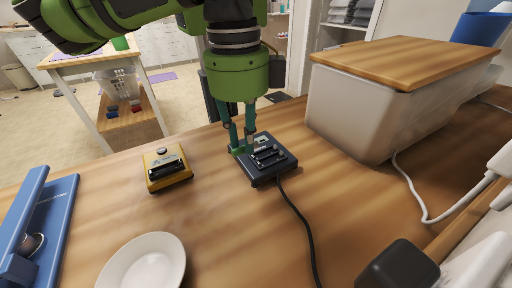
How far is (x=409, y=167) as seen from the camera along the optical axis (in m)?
0.397

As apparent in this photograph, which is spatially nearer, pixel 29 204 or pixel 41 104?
pixel 29 204

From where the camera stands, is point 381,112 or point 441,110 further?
point 441,110

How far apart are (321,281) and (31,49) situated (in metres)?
4.527

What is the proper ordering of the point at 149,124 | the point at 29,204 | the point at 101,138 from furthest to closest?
the point at 149,124
the point at 101,138
the point at 29,204

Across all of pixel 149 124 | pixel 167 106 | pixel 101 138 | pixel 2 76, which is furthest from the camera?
pixel 2 76

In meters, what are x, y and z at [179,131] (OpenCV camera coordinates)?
(-0.828, -0.135, 2.056)

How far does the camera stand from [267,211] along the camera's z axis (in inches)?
12.99

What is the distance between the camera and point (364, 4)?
1660 mm

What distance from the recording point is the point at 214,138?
0.500 metres

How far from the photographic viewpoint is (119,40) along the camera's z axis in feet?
4.560

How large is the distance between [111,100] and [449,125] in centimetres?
264.9

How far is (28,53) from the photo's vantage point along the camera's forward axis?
2.801 metres

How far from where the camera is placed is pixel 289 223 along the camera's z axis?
0.312m

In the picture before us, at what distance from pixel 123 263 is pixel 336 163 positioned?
40.7cm

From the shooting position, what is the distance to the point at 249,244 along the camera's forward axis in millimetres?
288

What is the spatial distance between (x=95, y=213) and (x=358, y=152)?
51.7 cm

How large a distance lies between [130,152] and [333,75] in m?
0.501

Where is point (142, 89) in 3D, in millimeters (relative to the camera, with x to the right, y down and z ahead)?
(-1365, -655, 2283)

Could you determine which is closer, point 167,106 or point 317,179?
point 317,179

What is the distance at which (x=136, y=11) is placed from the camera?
0.704 ft

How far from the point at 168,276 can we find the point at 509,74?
175.0cm

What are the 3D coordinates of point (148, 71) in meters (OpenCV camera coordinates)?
(-2.099, -1.416, 3.708)
